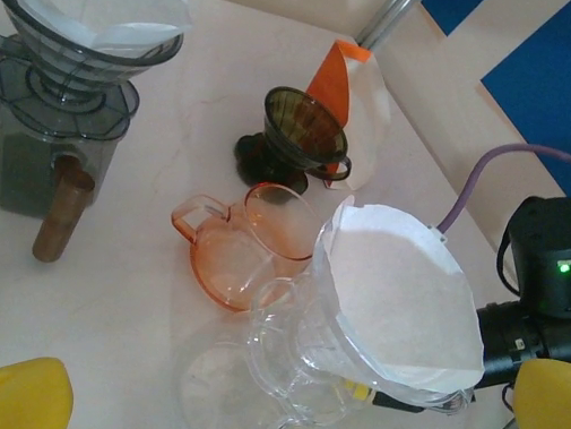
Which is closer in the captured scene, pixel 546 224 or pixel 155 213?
pixel 546 224

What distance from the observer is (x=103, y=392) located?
299mm

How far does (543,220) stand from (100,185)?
0.332 meters

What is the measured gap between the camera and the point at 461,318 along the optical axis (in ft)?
0.771

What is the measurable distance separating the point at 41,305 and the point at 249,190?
24.0 cm

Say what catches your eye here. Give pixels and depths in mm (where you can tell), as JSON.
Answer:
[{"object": "filter", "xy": [398, 295], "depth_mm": 238}, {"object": "dripper", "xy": [274, 363]}]

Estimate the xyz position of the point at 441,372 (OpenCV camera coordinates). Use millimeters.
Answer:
(75, 76, 212)

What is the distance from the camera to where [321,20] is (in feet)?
2.779

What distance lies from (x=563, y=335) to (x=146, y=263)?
0.316m

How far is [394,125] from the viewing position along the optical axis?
30.79 inches

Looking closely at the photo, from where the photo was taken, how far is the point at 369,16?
893mm

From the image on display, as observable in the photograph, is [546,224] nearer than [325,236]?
No

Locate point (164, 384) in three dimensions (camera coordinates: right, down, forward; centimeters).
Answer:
(-8.9, 12.4, 32.4)

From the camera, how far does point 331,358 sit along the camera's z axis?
22.0 centimetres

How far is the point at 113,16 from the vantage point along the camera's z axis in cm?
23.2

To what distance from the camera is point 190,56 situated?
1.851ft

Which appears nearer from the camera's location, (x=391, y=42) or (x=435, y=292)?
(x=435, y=292)

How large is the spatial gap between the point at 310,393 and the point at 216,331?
0.136 metres
